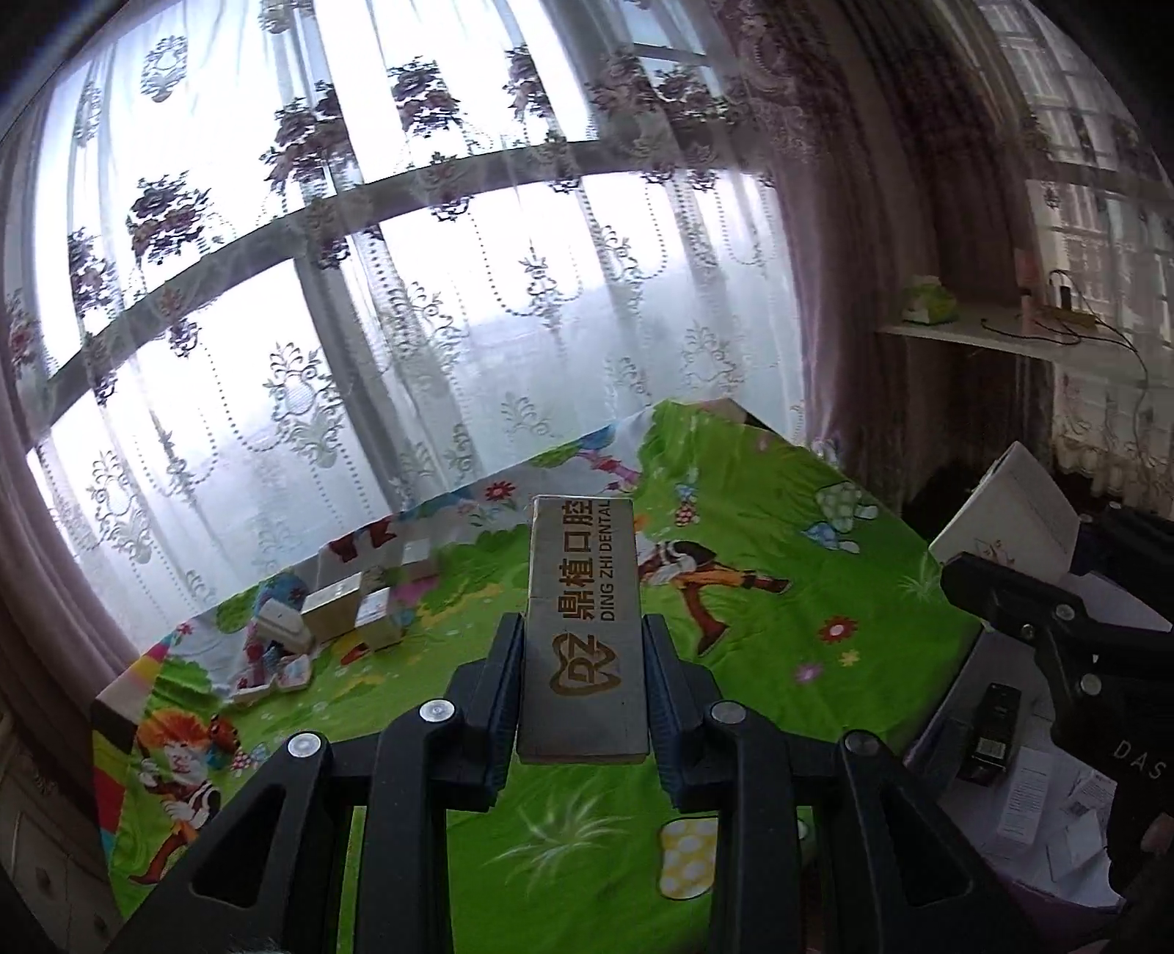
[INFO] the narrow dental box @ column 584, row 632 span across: 0.030 meters
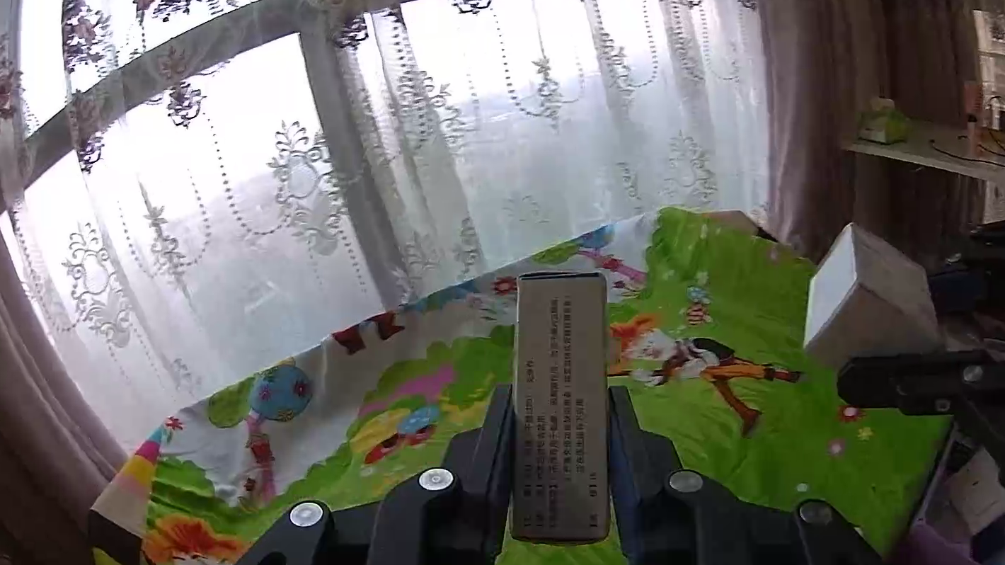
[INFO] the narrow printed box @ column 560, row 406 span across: 0.023 meters
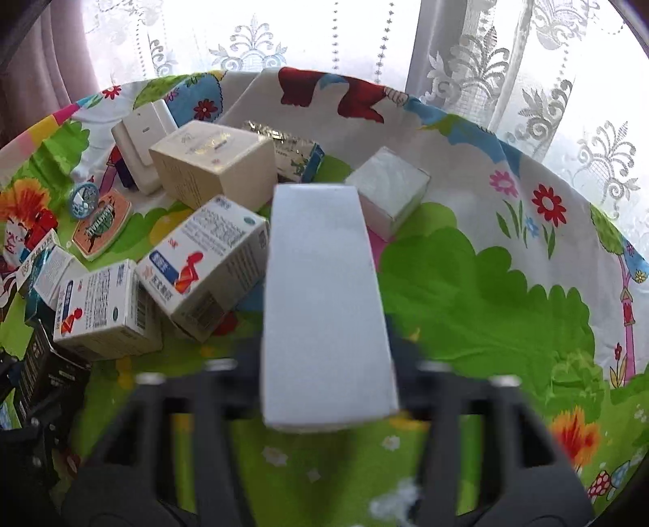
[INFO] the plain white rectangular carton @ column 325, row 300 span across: 0.040 meters
